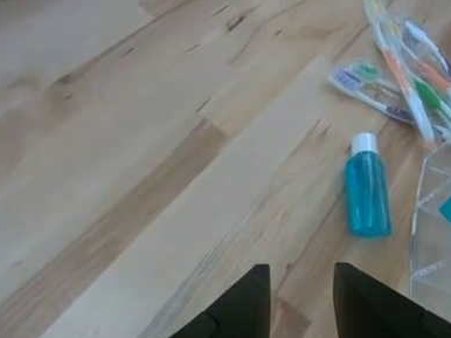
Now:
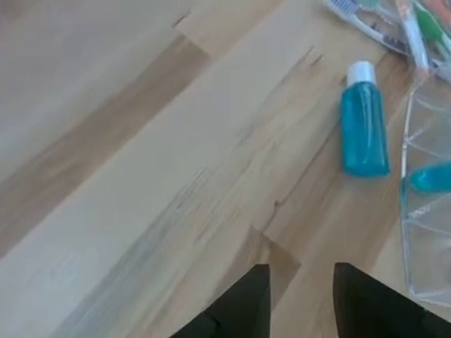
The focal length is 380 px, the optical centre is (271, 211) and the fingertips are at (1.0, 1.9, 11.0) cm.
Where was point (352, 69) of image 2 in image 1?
[355, 140]
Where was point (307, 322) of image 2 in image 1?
out of view
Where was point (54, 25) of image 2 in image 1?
[99, 120]
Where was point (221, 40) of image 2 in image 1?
[238, 120]
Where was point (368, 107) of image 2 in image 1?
[370, 174]
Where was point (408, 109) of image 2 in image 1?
[420, 175]
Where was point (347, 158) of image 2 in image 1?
[353, 222]
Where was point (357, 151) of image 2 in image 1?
[362, 215]
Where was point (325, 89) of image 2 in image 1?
[332, 158]
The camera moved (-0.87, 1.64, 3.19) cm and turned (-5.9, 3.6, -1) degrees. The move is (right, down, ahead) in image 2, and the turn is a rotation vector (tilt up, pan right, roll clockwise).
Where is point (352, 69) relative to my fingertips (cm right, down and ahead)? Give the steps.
Match in image 1: (355, 140)
Lens distortion: small
Corrected for the turn = (355, 140) rotated by (5.9, -3.6, 1) degrees = (334, 101)
Shift in y = 101 - 69 = 32 px
Pixels from centre = 101 - 211 = -110 px
Depth = (focal length × move down - pixels from centre × move ahead) / shift = (380 × 1.64 - (-110) × 3.19) / 32 = (623.2 - (-350.9)) / 32 = 974.1 / 32 = 30.4 cm
Right of the camera = (x - centre x) × depth / focal length = (352 - 271) × 30.4 / 380 = 6.5 cm
Down from the camera = (y - centre y) × depth / focal length = (69 - 211) × 30.4 / 380 = -11.4 cm
Offset = (right, down, depth) - fingertips = (6.5, -11.4, 30.4) - (1.0, 1.9, 11.0) = (5.5, -13.3, 19.4) cm
Between the fingers? no
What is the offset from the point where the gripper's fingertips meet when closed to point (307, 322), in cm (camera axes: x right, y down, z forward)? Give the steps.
Match in image 1: out of view, so can't triangulate
Depth by eye ≈ 23.0 cm
Right of the camera = (x - centre x) × depth / focal length = (307 - 271) × 23.0 / 380 = 2.2 cm
Down from the camera = (y - centre y) × depth / focal length = (322 - 211) × 23.0 / 380 = 6.7 cm
Offset = (right, down, depth) - fingertips = (2.2, 6.7, 23.0) - (1.0, 1.9, 11.0) = (1.2, 4.8, 12.0) cm
Between the fingers? no
